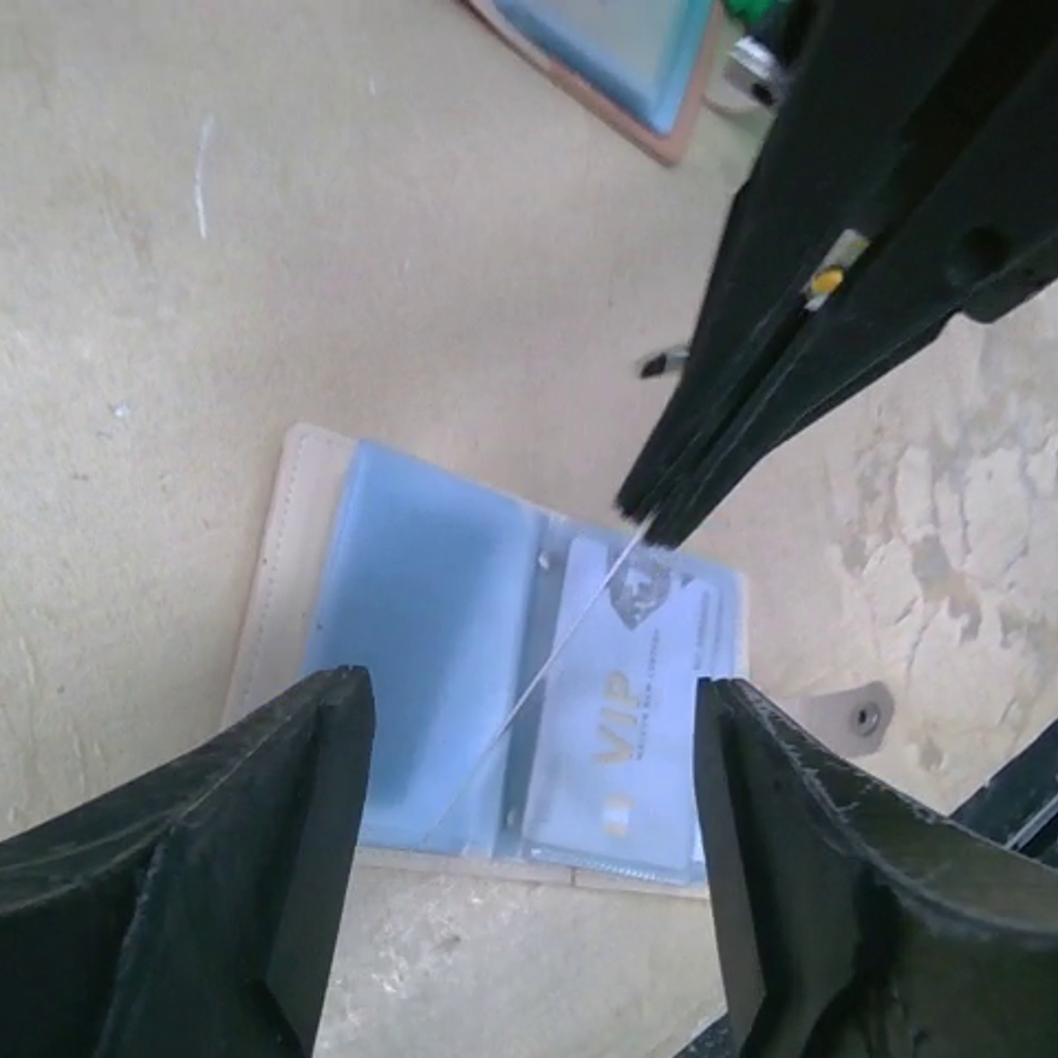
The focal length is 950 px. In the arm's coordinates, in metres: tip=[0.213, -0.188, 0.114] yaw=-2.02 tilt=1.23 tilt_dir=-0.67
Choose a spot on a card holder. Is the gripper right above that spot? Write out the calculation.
Card holder: at (404, 618)
Where the gripper would land: (323, 750)
Offset right in the picture ≈ 0.015 m
Offset up in the picture ≈ 0.033 m
Picture right, in the arm's axes = (cos(yaw), sin(yaw)) = (cos(-2.02), sin(-2.02)) = (-0.434, -0.901)
Picture up, in the arm's axes = (-sin(yaw), cos(yaw)) = (0.901, -0.434)
Move = offset right * picture right + offset up * picture up = 0.015 * (-0.434, -0.901) + 0.033 * (0.901, -0.434) = (0.023, -0.028) m
Target = tip + move = (0.213, -0.188) + (0.023, -0.028) = (0.236, -0.216) m
Length of the move = sqrt(0.023^2 + (-0.028)^2) = 0.036 m
Lined up (within 0.02 m)? 0.036 >= 0.02, so no
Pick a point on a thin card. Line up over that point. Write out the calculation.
Thin card: at (622, 739)
Where the gripper would land: (323, 750)
Offset right in the picture ≈ 0.083 m
Offset up in the picture ≈ 0.007 m
Picture right, in the arm's axes = (cos(yaw), sin(yaw)) = (cos(-2.02), sin(-2.02)) = (-0.434, -0.901)
Picture up, in the arm's axes = (-sin(yaw), cos(yaw)) = (0.901, -0.434)
Move = offset right * picture right + offset up * picture up = 0.083 * (-0.434, -0.901) + 0.007 * (0.901, -0.434) = (-0.030, -0.078) m
Target = tip + move = (0.213, -0.188) + (-0.030, -0.078) = (0.183, -0.266) m
Length of the move = sqrt((-0.030)^2 + (-0.078)^2) = 0.084 m
Lined up before the move (within 0.02 m)? 0.084 >= 0.02, so no
